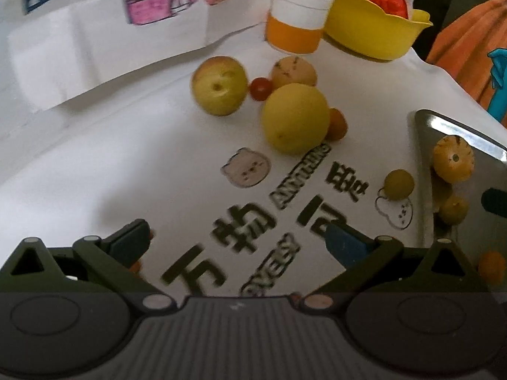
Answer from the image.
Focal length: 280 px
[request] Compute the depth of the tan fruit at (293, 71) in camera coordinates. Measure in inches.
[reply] The range from the camera to the tan fruit at (293, 71) is 10.1 inches.
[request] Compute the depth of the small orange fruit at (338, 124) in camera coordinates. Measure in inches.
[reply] The range from the camera to the small orange fruit at (338, 124) is 9.3 inches.
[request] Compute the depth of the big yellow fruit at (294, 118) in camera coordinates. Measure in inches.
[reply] The range from the camera to the big yellow fruit at (294, 118) is 8.0 inches.
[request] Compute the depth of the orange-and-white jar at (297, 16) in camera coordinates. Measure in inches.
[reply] The range from the camera to the orange-and-white jar at (297, 16) is 12.4 inches.
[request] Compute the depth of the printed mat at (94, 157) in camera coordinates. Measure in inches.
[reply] The range from the camera to the printed mat at (94, 157) is 8.0 inches.
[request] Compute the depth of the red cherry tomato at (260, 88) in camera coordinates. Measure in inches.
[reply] The range from the camera to the red cherry tomato at (260, 88) is 10.6 inches.
